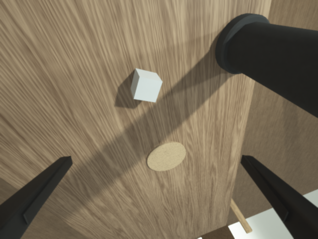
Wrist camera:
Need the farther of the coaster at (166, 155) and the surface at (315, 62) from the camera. The coaster at (166, 155).
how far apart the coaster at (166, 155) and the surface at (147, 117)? 124 mm.
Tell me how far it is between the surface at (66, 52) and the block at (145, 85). 112 mm.
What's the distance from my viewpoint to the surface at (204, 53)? 273 mm.
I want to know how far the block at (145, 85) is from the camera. 239 mm.
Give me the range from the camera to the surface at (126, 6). 208 mm.
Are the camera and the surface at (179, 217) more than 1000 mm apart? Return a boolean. False
